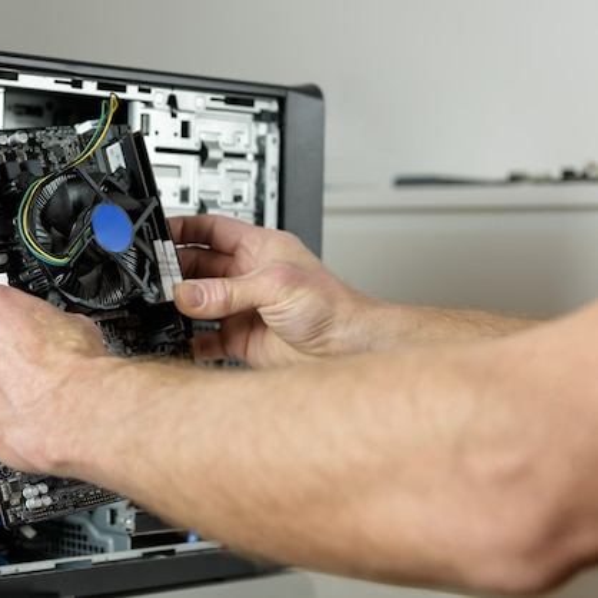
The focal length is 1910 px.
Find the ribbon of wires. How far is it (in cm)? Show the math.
Location: (42, 180)
Edges: (32, 253), (113, 93)
Size in pixels = √((113 − 32)² + (253 − 93)²) = 179 px
True size ≈ 11.0 cm
Depth = focal length × true size / size in pixels = 1910 × 11.0 / 179 = 117.4 cm
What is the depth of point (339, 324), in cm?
121.8
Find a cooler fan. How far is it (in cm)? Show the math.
Location: (92, 241)
Edges: (52, 179), (130, 299)
Size in pixels = √((130 − 52)² + (299 − 179)²) = 143 px
True size ≈ 8.5 cm
Depth = focal length × true size / size in pixels = 1910 × 8.5 / 143 = 113.5 cm
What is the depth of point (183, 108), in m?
1.302
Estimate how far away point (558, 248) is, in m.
1.517
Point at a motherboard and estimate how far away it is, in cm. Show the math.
Location: (52, 251)
Edges: (22, 130), (116, 500)
Size in pixels = √((116 − 22)² + (500 − 130)²) = 382 px
True size ≈ 22.6 cm
Depth = focal length × true size / size in pixels = 1910 × 22.6 / 382 = 113.0 cm
